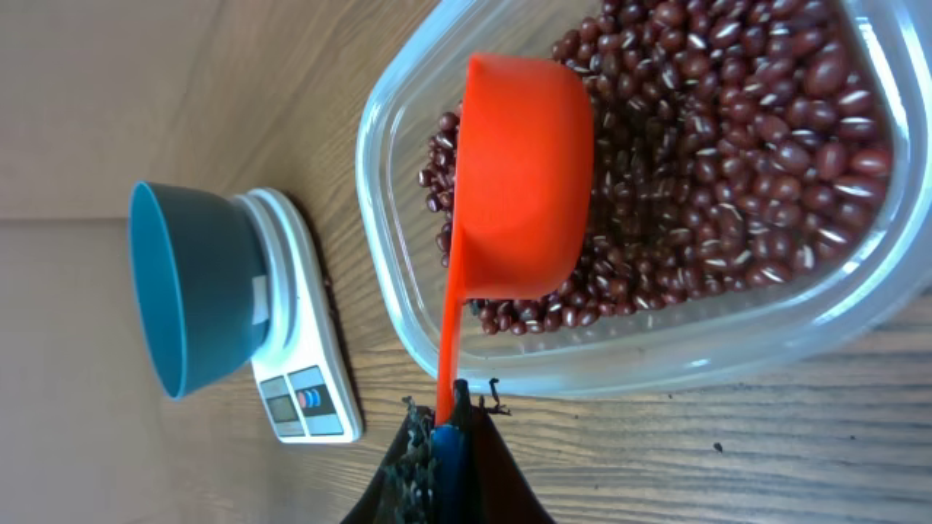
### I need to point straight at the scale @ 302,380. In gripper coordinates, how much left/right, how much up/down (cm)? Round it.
left by 13 cm, then down by 17 cm

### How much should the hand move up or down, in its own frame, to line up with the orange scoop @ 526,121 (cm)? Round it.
up by 6 cm

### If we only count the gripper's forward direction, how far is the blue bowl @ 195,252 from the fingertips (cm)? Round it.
21 cm

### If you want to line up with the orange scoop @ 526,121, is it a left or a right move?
right

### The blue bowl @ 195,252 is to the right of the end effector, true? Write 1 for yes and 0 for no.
0

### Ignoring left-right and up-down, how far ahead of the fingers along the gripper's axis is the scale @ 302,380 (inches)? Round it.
9 in

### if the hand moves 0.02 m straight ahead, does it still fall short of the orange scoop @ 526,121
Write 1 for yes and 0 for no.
1

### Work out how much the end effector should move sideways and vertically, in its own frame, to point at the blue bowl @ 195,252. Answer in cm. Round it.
left by 18 cm, then down by 5 cm

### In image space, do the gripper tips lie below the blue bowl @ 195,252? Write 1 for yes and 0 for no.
1

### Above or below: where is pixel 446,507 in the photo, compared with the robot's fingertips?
below

